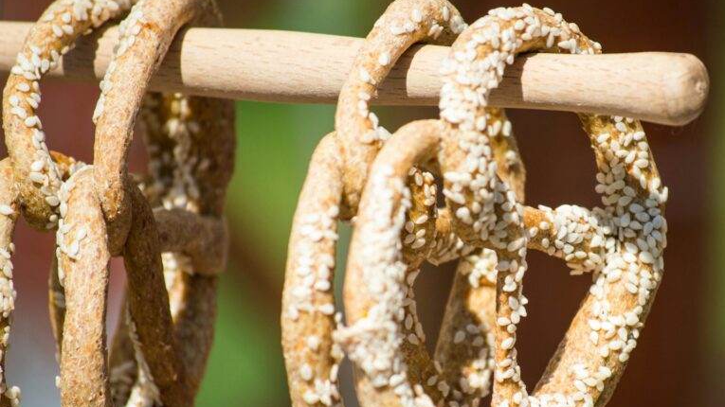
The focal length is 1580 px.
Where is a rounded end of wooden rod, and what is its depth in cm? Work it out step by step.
Location: (680, 88)
Edges: (678, 125), (683, 53)
Apparent size = √((683 − 678)² + (125 − 53)²) = 72 px
Real size ≈ 1.4 cm
Distance = focal length × real size ÷ apparent size = 1580 × 1.4 ÷ 72 = 30.7 cm
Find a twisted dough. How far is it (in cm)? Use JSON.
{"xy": [317, 280], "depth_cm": 29.6}
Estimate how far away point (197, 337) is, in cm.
38.4
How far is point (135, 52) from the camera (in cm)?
33.3
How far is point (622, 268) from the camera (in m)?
0.340
